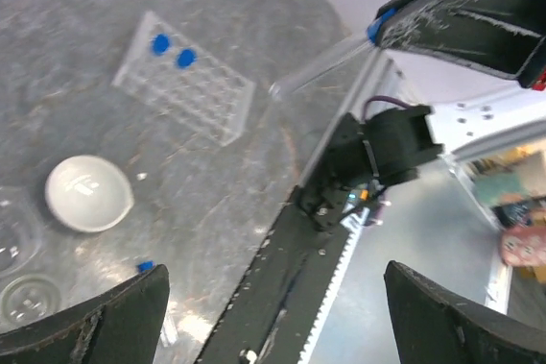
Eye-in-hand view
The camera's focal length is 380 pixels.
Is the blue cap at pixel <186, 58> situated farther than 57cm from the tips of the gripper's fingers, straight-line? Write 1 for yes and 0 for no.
0
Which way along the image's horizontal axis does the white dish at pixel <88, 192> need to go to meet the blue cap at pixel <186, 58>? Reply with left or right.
right
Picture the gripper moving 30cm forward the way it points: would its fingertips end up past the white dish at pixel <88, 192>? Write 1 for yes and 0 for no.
1
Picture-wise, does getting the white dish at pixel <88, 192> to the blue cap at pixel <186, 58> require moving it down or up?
up
